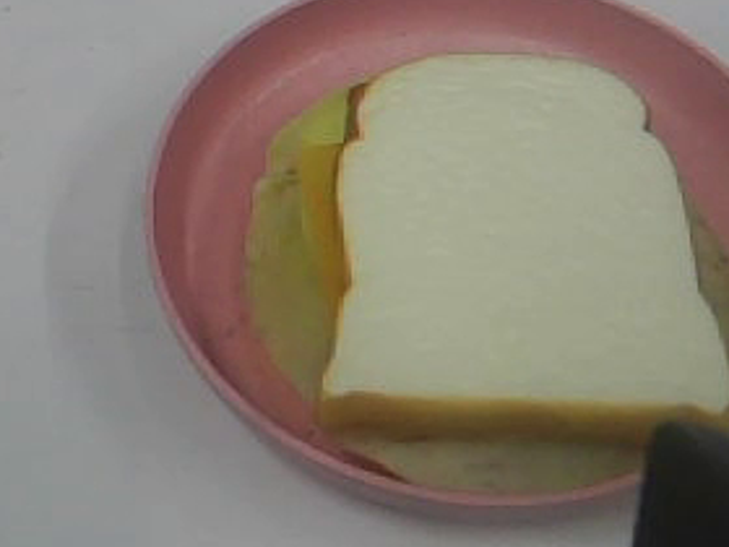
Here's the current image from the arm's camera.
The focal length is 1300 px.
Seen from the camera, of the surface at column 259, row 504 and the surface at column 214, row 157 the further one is the surface at column 214, row 157.
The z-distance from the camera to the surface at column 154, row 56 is 48.7 cm.
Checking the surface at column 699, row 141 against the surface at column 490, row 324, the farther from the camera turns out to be the surface at column 699, row 141.
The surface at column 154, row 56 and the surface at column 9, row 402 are 15.3 cm apart.
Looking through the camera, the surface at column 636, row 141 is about 40.3 cm away.
